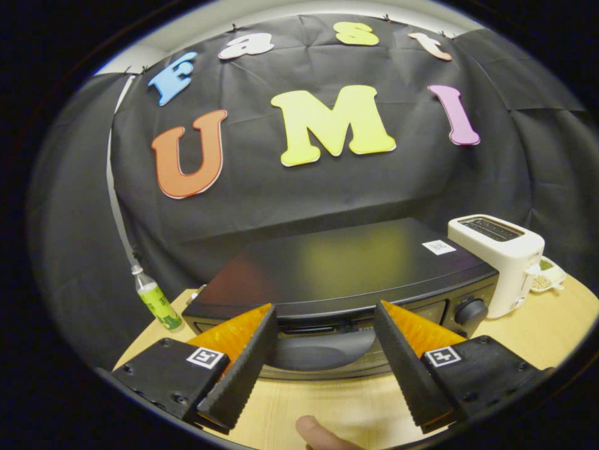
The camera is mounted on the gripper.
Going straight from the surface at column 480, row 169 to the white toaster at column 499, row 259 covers 55.8 centimeters.
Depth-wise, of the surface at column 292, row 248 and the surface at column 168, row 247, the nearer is the surface at column 292, row 248.
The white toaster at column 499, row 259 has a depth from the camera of 18.0 centimeters.
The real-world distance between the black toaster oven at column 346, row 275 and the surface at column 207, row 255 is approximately 53.6 centimeters.
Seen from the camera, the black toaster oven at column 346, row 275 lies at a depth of 18.9 centimeters.
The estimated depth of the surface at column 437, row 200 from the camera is 52.0 centimeters.
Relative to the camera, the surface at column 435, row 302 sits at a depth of 12.9 centimeters.
